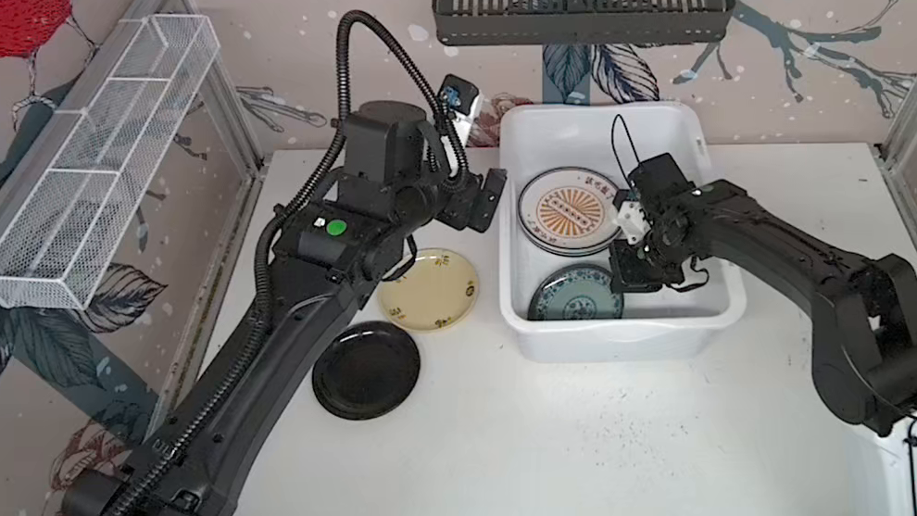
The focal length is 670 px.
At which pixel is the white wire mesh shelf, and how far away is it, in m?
(44, 258), 0.706 m
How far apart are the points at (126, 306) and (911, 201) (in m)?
1.28
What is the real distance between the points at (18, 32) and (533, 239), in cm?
69.9
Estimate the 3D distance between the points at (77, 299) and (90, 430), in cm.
28.9
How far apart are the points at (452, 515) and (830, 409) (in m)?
0.50
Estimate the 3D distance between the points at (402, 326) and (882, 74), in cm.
90.0
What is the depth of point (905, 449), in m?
0.59
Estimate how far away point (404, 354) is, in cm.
96.1
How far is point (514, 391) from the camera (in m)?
0.95
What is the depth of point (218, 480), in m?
0.42
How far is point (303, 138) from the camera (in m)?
1.25
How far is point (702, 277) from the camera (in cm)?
83.7
